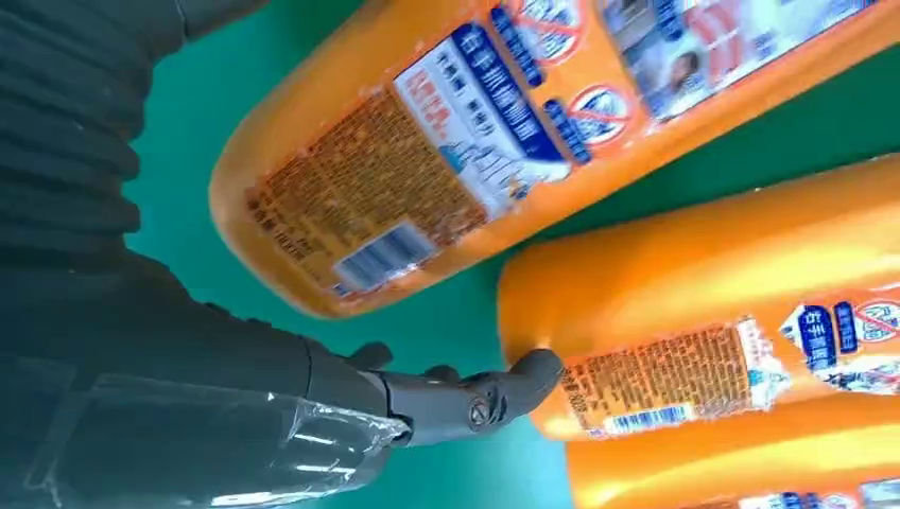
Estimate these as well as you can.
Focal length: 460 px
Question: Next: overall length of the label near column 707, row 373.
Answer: Roughly 75 mm

